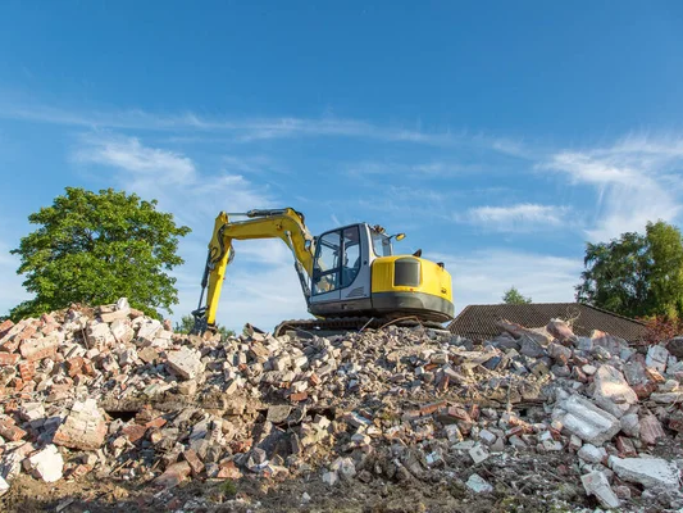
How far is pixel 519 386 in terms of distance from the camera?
7642 millimetres

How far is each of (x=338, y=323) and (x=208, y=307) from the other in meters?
3.66

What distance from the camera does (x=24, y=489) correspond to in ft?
20.6

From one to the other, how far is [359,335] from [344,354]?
3.95 ft

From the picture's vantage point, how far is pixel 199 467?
6328 millimetres

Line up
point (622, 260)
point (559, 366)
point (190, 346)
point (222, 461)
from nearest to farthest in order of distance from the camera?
point (222, 461) → point (559, 366) → point (190, 346) → point (622, 260)

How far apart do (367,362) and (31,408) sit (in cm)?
481

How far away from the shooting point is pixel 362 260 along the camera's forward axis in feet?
37.0

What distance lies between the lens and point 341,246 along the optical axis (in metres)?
11.6

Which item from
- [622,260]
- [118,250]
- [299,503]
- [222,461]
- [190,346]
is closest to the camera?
[299,503]

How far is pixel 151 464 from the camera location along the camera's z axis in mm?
6623

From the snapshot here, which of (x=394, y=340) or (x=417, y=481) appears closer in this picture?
(x=417, y=481)

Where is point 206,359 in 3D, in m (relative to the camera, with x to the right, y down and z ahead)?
(-2.24, 1.72, 9.29)

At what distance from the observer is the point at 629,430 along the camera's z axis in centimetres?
651

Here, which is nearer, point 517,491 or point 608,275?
point 517,491

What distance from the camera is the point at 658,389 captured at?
7363 mm

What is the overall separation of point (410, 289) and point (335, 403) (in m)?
3.79

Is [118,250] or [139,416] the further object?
[118,250]

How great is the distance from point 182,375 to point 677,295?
3036 cm

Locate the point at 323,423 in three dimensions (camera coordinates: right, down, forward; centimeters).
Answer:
(-22, 204, 682)

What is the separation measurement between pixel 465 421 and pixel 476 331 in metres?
17.4

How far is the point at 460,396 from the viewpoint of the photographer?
7.50 meters

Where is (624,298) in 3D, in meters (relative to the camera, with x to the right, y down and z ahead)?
(16.33, 2.41, 32.62)
